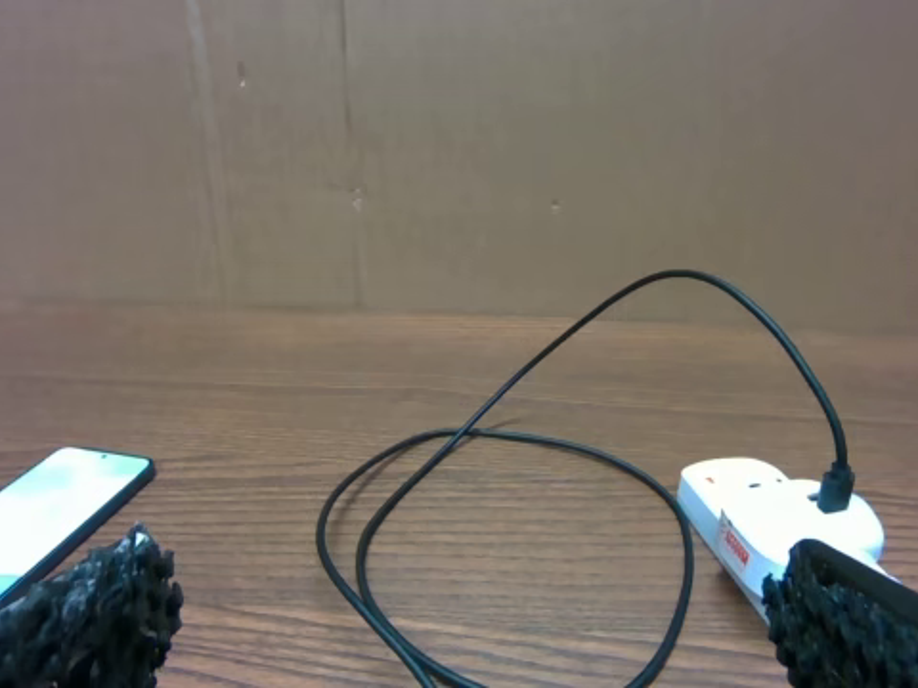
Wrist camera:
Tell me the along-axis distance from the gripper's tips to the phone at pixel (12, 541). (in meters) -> 0.188 meters.
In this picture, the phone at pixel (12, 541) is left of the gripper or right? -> Left.
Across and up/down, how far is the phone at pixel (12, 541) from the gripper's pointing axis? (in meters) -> Left 0.260 meters, then down 0.169 meters.
